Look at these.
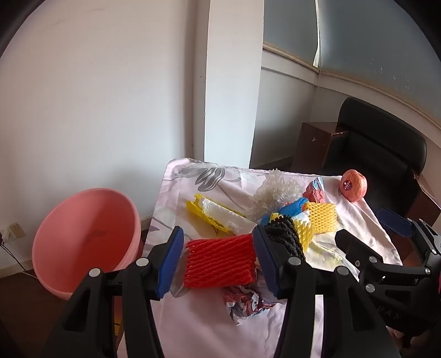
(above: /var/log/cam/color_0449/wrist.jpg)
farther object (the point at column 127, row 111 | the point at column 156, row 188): point at column 156, row 188
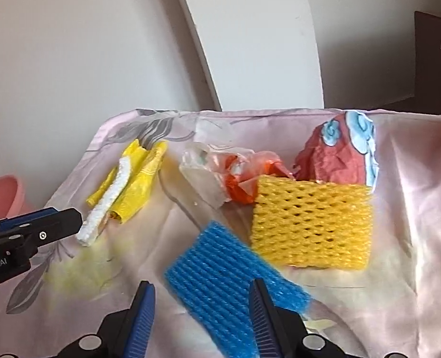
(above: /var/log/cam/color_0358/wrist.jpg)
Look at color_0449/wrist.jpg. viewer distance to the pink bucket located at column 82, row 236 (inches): 11.0
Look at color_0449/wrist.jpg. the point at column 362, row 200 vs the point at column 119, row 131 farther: point at column 119, row 131
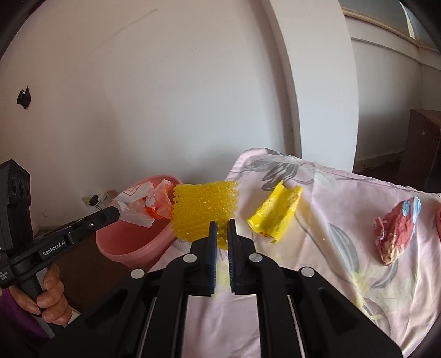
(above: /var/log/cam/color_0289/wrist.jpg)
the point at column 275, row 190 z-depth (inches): 9.8
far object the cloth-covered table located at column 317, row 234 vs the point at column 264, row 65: point at column 264, row 65
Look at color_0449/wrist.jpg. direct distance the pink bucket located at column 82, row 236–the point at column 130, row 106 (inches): 18.5
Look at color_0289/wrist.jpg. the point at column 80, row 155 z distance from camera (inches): 29.1
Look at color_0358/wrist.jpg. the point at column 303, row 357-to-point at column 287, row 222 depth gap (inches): 4.4
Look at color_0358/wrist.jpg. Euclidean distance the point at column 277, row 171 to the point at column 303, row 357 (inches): 6.2
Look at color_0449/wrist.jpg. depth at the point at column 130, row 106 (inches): 20.1
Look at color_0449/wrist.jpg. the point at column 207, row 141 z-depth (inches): 26.1
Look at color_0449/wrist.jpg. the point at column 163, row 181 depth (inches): 14.0
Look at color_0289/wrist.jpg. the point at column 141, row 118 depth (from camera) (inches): 24.8
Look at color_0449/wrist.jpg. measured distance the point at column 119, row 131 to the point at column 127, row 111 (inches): 3.3
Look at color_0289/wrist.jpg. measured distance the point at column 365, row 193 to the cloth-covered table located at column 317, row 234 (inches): 4.7
